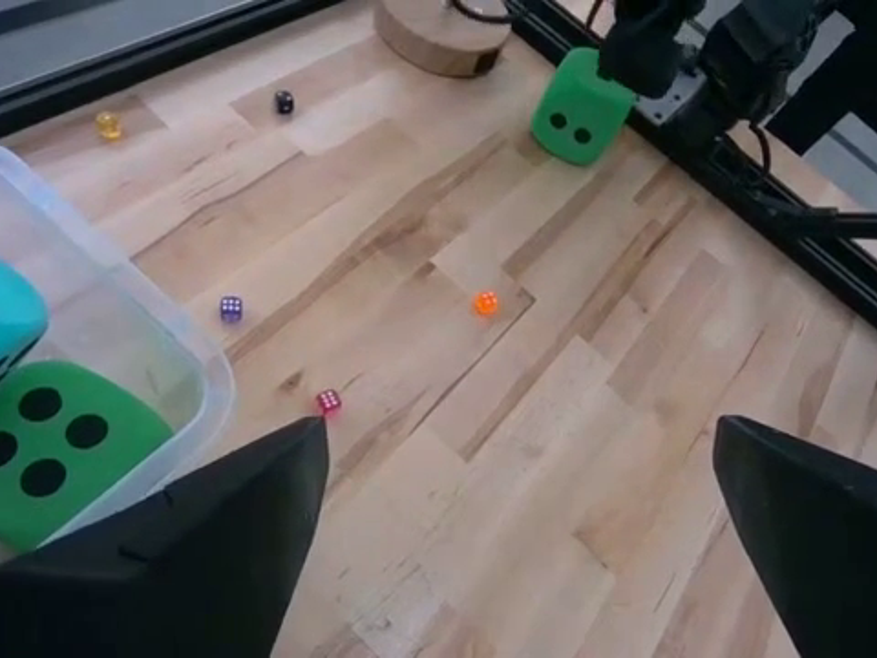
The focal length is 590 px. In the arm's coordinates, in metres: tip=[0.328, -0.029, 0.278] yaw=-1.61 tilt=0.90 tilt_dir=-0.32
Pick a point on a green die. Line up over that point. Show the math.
Green die: at (59, 432)
Spot straight below the gripper: (336, 589)
Error right in the picture ≈ -0.142 m
Error up in the picture ≈ 0.055 m
Picture right, in the arm's axes = (cos(yaw), sin(yaw)) = (cos(-1.61), sin(-1.61)) = (-0.039, -0.999)
Picture up, in the arm's axes = (-sin(yaw), cos(yaw)) = (0.999, -0.039)
Move = error right * picture right + error up * picture up = -0.142 * (-0.039, -0.999) + 0.055 * (0.999, -0.039) = (0.060, 0.140) m
Target = tip + move = (0.328, -0.029) + (0.060, 0.140) = (0.388, 0.111) m
Length of the move = sqrt(0.060^2 + 0.140^2) = 0.152 m
Lined up before moving (within 0.02 m)? 0.152 >= 0.02, so no
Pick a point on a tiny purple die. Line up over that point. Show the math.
Tiny purple die: at (231, 302)
Spot straight below the gripper: (336, 589)
Error right in the picture ≈ -0.091 m
Error up in the picture ≈ 0.178 m
Picture right, in the arm's axes = (cos(yaw), sin(yaw)) = (cos(-1.61), sin(-1.61)) = (-0.039, -0.999)
Picture up, in the arm's axes = (-sin(yaw), cos(yaw)) = (0.999, -0.039)
Move = error right * picture right + error up * picture up = -0.091 * (-0.039, -0.999) + 0.178 * (0.999, -0.039) = (0.181, 0.084) m
Target = tip + move = (0.328, -0.029) + (0.181, 0.084) = (0.509, 0.055) m
Length of the move = sqrt(0.181^2 + 0.084^2) = 0.200 m
Lined up before moving (within 0.02 m)? 0.200 >= 0.02, so no
